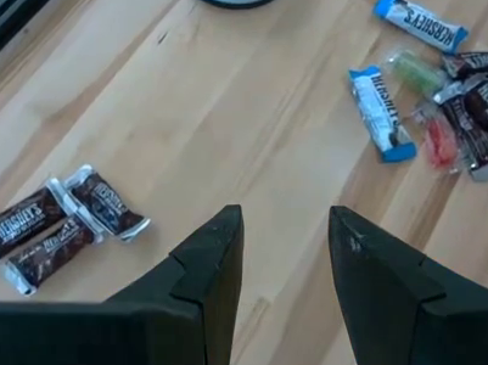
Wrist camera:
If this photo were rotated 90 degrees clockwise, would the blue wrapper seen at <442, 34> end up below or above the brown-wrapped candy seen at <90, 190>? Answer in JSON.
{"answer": "below"}

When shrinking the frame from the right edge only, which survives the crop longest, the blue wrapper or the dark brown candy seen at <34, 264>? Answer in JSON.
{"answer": "the dark brown candy"}

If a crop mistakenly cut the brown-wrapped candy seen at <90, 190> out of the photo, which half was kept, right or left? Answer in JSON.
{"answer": "right"}

